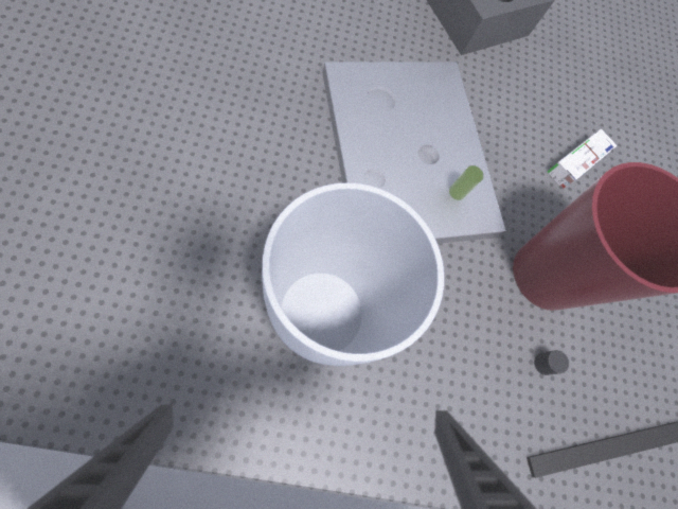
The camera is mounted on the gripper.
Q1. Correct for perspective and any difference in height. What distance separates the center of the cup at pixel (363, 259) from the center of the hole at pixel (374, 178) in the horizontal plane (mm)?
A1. 112

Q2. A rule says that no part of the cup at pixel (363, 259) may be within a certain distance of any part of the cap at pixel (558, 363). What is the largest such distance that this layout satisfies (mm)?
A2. 128

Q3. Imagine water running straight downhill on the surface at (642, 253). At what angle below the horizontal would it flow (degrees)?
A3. 83

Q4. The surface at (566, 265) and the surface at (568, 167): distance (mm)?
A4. 131

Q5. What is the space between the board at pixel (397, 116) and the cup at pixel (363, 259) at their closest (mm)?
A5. 21

